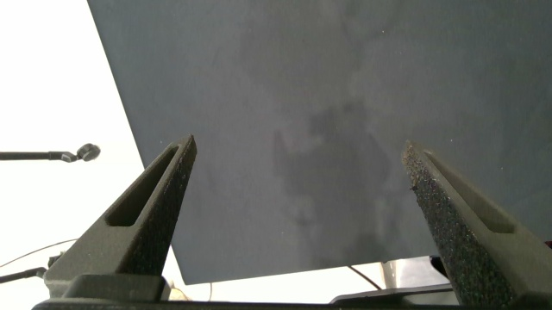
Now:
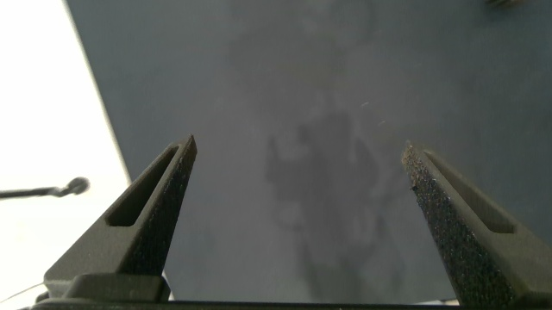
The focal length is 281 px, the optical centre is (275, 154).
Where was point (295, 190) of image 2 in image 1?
[303, 129]
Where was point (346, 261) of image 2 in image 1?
[354, 208]
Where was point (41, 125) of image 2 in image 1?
[53, 90]
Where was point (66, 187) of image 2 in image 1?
[76, 153]
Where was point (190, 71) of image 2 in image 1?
out of view
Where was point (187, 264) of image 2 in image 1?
[187, 208]
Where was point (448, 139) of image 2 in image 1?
[475, 72]
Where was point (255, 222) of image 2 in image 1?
[259, 164]
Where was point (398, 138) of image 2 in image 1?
[419, 71]
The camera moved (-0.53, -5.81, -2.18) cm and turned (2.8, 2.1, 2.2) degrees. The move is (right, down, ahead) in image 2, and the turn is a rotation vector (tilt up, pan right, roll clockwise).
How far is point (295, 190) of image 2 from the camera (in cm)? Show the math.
In image 1: (303, 129)
Lens distortion: small
Corrected for the turn = (303, 129) rotated by (-2.8, -2.1, -2.2) degrees = (292, 142)
Parallax in y = 142 - 190 = -48 px
Pixels from centre = 142 - 154 = -12 px
Depth = (focal length * move down - pixels from centre * move ahead) / parallax = (281 * (-5.81) - (-12) * (-2.18)) / (-48) = (-1632.61 - 26.16) / (-48) = -1658.77 / (-48) = 34.6 cm
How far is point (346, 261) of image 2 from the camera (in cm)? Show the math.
In image 1: (354, 208)
Lens distortion: small
Corrected for the turn = (354, 208) rotated by (-2.8, -2.1, -2.2) degrees = (346, 219)
Parallax in y = 219 - 261 = -42 px
Pixels from centre = 219 - 154 = 65 px
Depth = (focal length * move down - pixels from centre * move ahead) / parallax = (281 * (-5.81) - 65 * (-2.18)) / (-42) = (-1632.61 - (-141.7)) / (-42) = -1490.91 / (-42) = 35.5 cm
